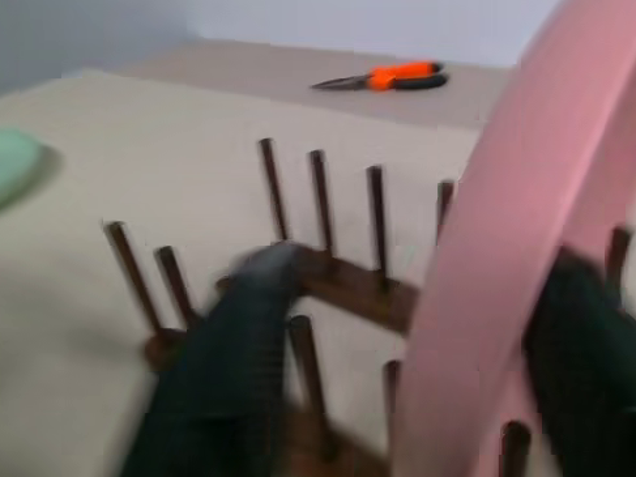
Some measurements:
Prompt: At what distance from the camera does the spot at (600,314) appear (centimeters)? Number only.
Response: 6.9

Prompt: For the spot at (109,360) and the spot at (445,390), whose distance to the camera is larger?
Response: spot at (109,360)

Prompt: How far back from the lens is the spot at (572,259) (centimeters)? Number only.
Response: 8.0

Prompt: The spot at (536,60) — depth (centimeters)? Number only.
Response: 8.2

